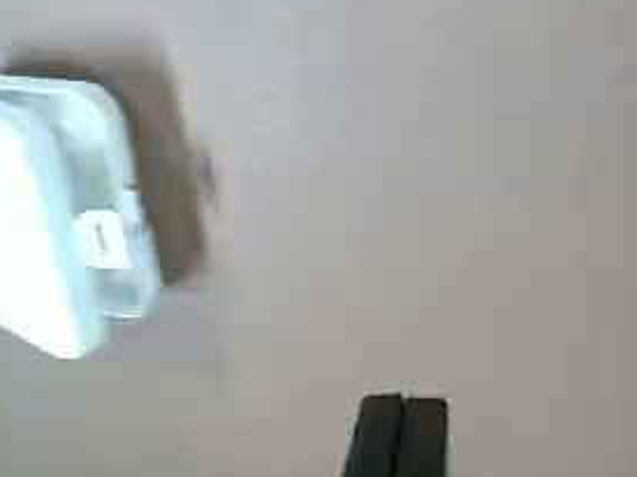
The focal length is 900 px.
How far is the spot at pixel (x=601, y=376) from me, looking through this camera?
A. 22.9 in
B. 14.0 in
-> B.
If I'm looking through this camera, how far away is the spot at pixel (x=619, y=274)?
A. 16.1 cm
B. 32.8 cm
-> B.
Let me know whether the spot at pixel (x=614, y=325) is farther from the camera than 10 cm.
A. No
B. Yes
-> B.
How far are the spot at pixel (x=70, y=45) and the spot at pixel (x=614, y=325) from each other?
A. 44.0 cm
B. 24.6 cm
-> B.
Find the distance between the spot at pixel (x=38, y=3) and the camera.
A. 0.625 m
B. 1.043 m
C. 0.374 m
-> C.
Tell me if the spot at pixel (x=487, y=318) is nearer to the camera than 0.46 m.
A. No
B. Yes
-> B.
